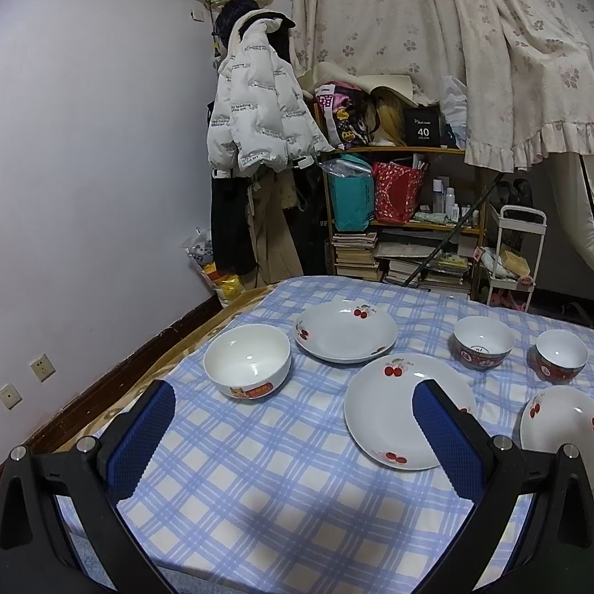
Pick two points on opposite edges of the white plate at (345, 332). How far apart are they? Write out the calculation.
Real size ≈ 18.8 cm
Edges: (293, 332), (397, 332)
Size in pixels = 397 − 293 = 104 px
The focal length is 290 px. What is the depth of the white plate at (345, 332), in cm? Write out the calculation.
Distance = focal length × real size / size in pixels = 290 × 18.8 / 104 = 52.4 cm
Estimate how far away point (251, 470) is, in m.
0.311
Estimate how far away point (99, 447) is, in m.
0.060
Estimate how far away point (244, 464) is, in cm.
31.8
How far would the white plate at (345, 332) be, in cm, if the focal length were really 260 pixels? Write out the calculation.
Distance = focal length × real size / size in pixels = 260 × 18.8 / 104 = 47.0 cm
